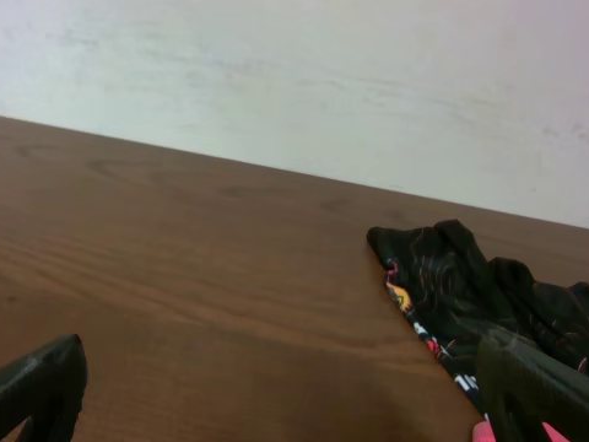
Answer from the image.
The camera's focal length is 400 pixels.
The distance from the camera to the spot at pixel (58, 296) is 32.3cm.
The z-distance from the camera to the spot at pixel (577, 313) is 41.2cm.
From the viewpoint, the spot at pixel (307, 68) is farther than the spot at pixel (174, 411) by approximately 26.8cm.
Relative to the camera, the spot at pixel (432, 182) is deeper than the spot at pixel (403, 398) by 28.4cm.
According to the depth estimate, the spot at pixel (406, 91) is 52.3cm from the camera.
